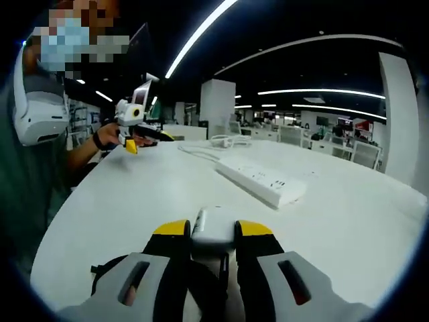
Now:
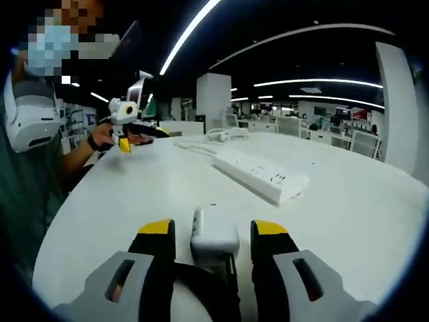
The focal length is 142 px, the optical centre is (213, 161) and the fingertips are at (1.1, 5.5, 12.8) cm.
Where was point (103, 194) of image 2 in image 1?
[108, 191]
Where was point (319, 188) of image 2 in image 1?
[317, 195]
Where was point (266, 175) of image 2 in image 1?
[267, 181]
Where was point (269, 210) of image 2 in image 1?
[268, 213]
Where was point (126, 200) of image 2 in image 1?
[131, 199]
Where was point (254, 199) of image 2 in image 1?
[255, 203]
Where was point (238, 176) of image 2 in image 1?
[240, 181]
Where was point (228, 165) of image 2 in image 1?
[231, 170]
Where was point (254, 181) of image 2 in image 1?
[255, 186]
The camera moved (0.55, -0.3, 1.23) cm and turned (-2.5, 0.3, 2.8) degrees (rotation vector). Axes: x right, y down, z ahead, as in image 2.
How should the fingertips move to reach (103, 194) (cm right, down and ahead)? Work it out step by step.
Same point in image 1: (108, 191)
Lens distortion: too large to triangulate
Estimated depth ≈ 18.2 cm
Right of the camera ≈ -18.8 cm
Down from the camera ≈ 5.6 cm
From the fingertips = (right, down, depth) - fingertips = (-18.8, 5.6, 18.2) - (1.1, 5.5, 12.8) = (-19.9, 0.1, 5.4) cm
Would closing now pinch that exact spot? no
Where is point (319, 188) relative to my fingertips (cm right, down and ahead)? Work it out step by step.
Same point in image 1: (317, 195)
Lens distortion: too large to triangulate
Estimated depth ≈ 21.8 cm
Right of the camera ≈ 20.7 cm
Down from the camera ≈ 5.3 cm
From the fingertips = (right, down, depth) - fingertips = (20.7, 5.3, 21.8) - (1.1, 5.5, 12.8) = (19.6, -0.2, 9.0) cm
Would closing now pinch that exact spot? no
